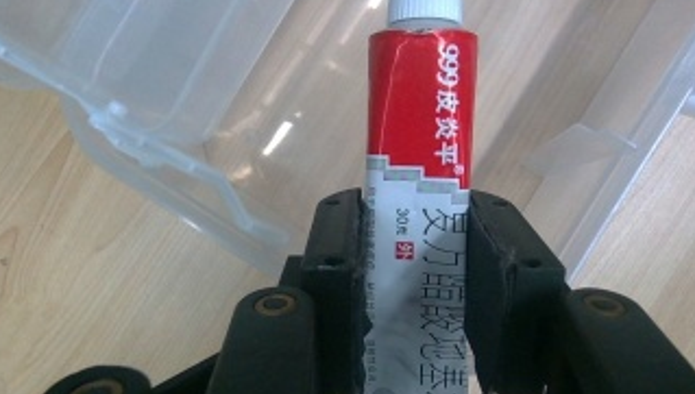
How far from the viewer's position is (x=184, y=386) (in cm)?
6.9

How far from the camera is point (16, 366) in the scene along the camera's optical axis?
0.925ft

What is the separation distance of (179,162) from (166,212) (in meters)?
0.14

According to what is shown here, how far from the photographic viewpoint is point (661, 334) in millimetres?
64

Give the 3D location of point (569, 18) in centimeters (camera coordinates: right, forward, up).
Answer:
(12.0, 25.2, 9.6)

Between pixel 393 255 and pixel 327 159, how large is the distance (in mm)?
173

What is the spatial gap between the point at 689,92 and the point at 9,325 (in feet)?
1.17

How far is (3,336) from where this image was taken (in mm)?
284

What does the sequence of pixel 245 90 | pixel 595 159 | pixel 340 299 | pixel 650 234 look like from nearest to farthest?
pixel 340 299 → pixel 595 159 → pixel 650 234 → pixel 245 90

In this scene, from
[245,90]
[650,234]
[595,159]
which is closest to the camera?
[595,159]

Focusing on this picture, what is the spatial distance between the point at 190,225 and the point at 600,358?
0.25 metres

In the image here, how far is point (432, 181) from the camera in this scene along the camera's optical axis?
3.74 inches

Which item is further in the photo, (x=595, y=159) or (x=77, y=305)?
(x=77, y=305)

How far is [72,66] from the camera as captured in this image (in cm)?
17.4

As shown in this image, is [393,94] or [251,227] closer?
[393,94]

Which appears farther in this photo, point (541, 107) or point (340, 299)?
point (541, 107)

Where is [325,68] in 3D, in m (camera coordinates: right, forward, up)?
(-0.012, 0.269, 0.072)

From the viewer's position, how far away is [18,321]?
28.3 cm

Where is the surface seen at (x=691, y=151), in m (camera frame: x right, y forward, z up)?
(0.179, 0.237, 0.024)

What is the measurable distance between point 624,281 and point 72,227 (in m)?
0.31

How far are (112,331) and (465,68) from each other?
10.38 inches

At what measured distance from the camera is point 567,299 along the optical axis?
0.240ft

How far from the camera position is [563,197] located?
0.24 m
